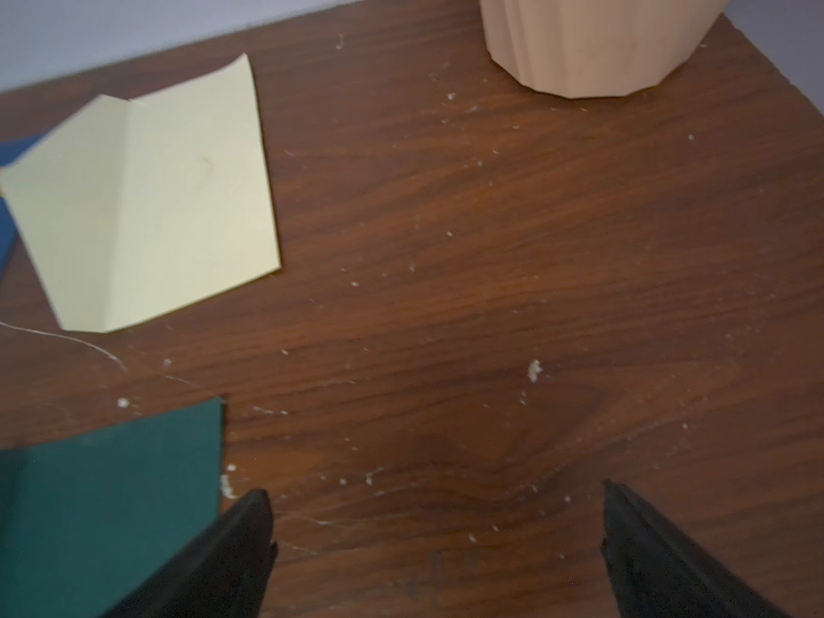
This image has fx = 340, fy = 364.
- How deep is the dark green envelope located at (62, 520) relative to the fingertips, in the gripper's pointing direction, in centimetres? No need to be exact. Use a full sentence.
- Along the gripper's pointing direction, the dark green envelope located at (62, 520) lies ahead of the fingertips by 5 centimetres.
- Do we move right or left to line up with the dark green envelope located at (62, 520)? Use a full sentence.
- Relative to my fingers, the dark green envelope located at (62, 520) is on my left.
